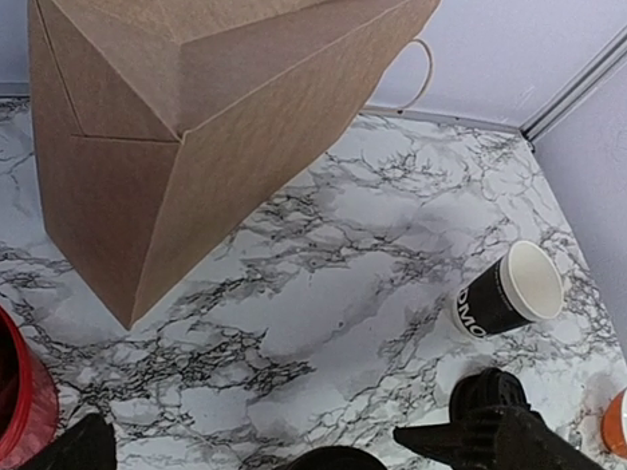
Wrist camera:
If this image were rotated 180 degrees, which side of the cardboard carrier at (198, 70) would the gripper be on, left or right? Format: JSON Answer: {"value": "left"}
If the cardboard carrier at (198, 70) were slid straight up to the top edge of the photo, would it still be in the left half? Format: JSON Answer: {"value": "yes"}
